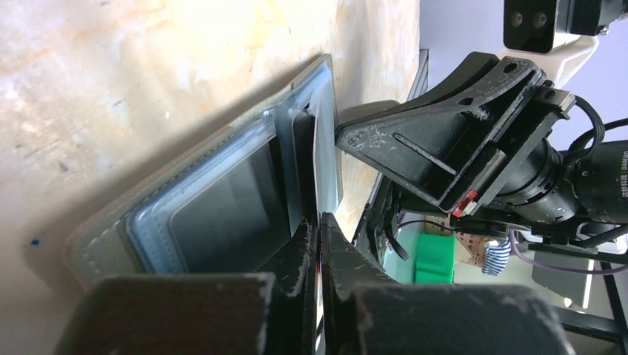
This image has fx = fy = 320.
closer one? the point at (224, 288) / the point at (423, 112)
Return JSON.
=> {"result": "point at (224, 288)"}
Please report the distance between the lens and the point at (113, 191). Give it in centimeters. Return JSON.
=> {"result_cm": 8.1}
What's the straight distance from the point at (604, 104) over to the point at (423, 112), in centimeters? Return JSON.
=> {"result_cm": 52.4}
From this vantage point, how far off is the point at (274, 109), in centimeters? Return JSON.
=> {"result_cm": 12.8}
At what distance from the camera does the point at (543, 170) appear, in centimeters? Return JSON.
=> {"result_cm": 21.9}
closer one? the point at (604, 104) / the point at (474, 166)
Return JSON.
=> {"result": "point at (474, 166)"}
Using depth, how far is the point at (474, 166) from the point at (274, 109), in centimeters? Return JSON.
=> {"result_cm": 13.6}
